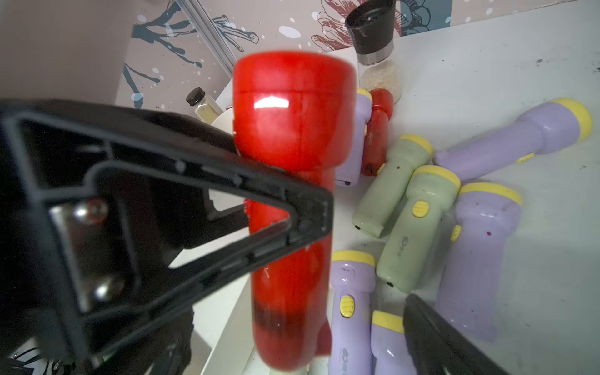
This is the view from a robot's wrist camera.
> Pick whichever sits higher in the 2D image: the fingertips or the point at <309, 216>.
The point at <309, 216>
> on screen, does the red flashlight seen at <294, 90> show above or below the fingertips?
Above
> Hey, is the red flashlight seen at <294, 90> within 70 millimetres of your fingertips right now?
Nope
